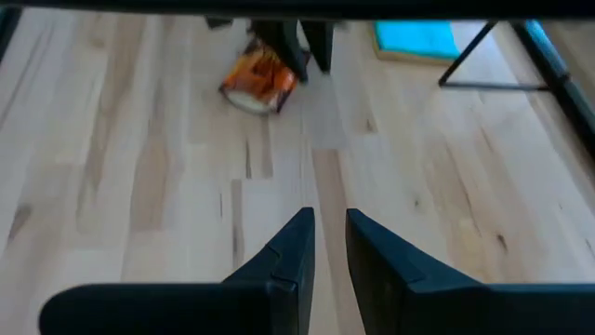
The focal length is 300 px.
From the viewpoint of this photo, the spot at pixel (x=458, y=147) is 38.1 centimetres away.
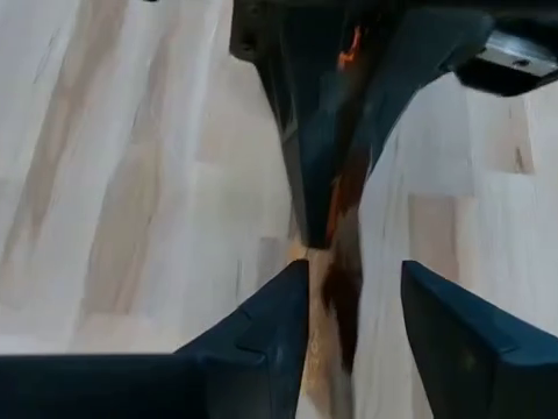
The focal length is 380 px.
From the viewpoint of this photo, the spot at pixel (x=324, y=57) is 10.5 centimetres away.
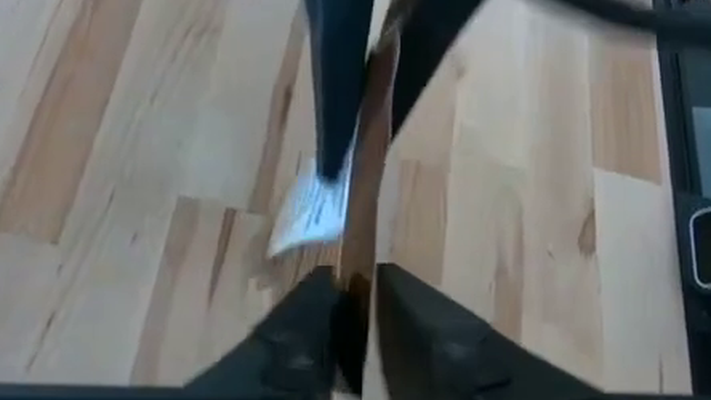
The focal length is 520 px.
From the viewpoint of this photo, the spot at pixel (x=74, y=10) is 25.0 centimetres away.
